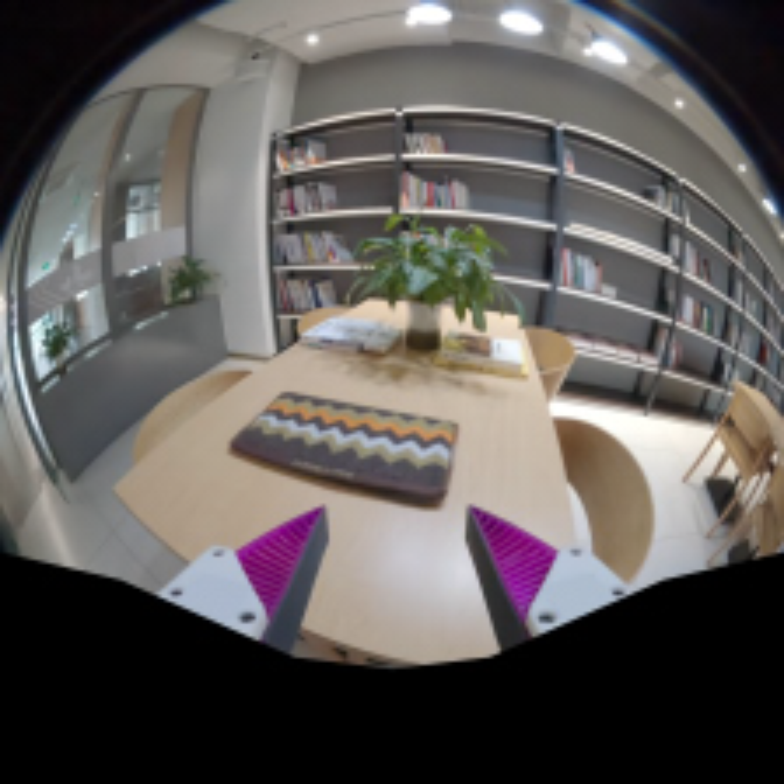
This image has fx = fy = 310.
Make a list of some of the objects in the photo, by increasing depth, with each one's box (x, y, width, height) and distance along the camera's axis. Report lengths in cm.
1. zigzag patterned mat: [231, 392, 227, 108], 43.6 cm
2. wooden chair: [553, 420, 101, 161], 45.0 cm
3. wooden chair: [133, 371, 119, 95], 62.2 cm
4. yellow book: [434, 332, 94, 46], 70.9 cm
5. magazine: [301, 318, 98, 36], 82.8 cm
6. wooden chair: [525, 329, 53, 70], 105.3 cm
7. wooden chair: [298, 308, 52, 28], 119.8 cm
8. green potted plant: [168, 256, 49, 48], 207.5 cm

